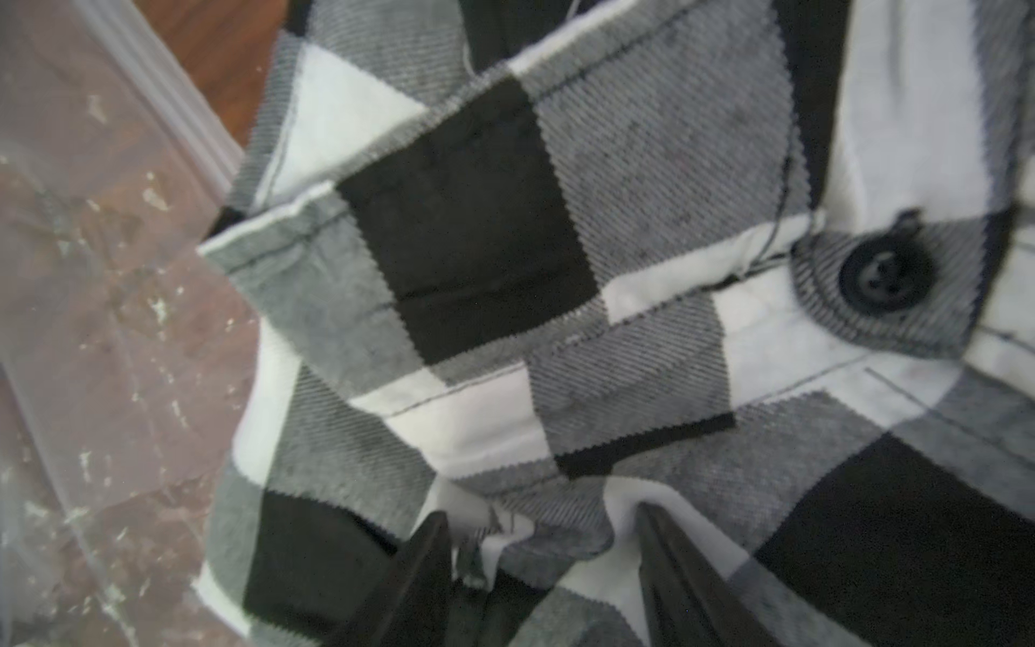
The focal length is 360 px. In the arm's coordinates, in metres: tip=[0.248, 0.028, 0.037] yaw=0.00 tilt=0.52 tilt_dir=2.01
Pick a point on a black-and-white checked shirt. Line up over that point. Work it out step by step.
Black-and-white checked shirt: pixel (637, 257)
Going straight down, the gripper lands at: (533, 532)
Gap right in the picture ≈ 0.024 m
Gap up in the picture ≈ 0.063 m
Picture right, in the arm's axes = (cos(yaw), sin(yaw)) = (cos(0.00), sin(0.00)) = (1.000, 0.000)
Picture up, in the arm's axes = (-sin(yaw), cos(yaw)) = (0.000, 1.000)
Move = gap right × picture right + gap up × picture up = 0.024 × (1.000, 0.000) + 0.063 × (0.000, 1.000) = (0.024, 0.063) m
Target = tip + move = (0.248, 0.028) + (0.024, 0.063) = (0.272, 0.091) m
Distance to move = √(0.024² + 0.063²) = 0.067 m
Lined up already (within 0.02 m)? 0.067 ≥ 0.02, so no
